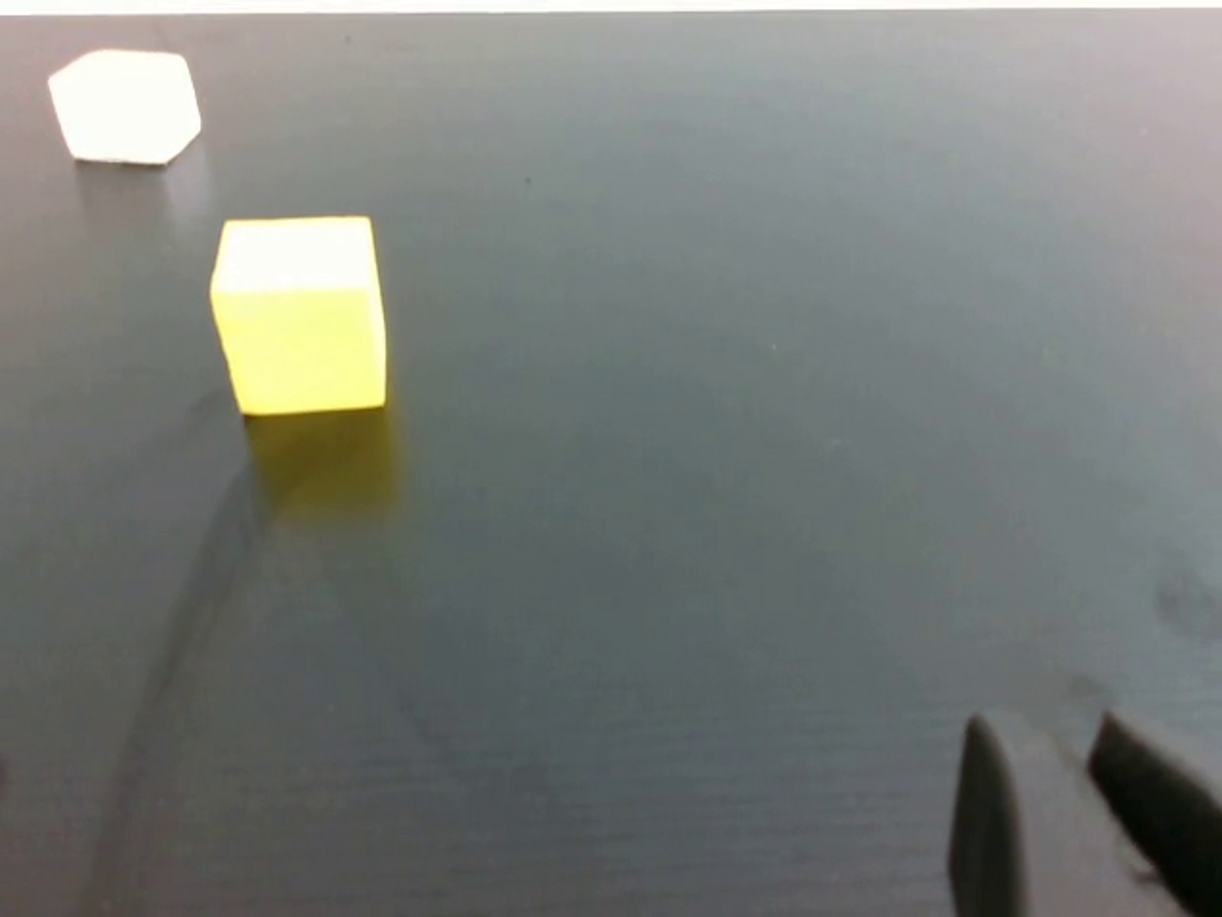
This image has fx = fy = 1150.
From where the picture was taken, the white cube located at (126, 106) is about 14 in away.
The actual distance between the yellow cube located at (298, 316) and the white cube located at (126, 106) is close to 6 in.
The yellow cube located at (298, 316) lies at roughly 10 in from the camera.
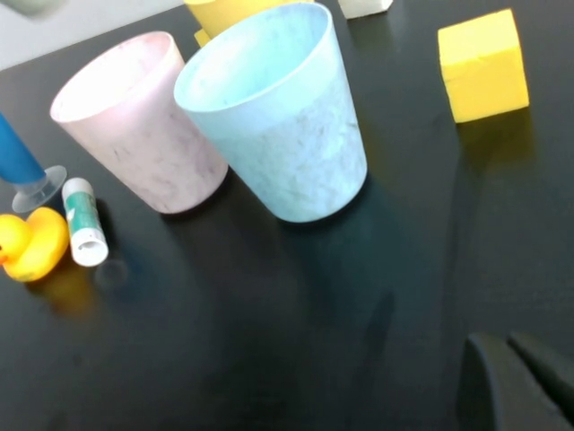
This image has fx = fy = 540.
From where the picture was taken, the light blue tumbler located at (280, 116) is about 8 in away.
